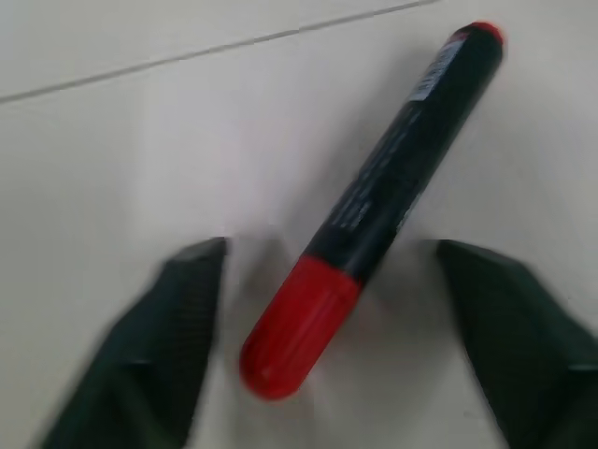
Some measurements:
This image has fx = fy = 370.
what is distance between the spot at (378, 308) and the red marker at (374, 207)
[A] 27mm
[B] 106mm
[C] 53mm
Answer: A
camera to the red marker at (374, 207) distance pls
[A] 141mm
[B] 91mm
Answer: B
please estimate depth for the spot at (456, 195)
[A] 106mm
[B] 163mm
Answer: A
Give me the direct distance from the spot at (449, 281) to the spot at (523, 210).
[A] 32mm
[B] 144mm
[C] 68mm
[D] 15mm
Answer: A
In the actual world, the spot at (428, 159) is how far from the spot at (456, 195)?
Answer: 16mm.
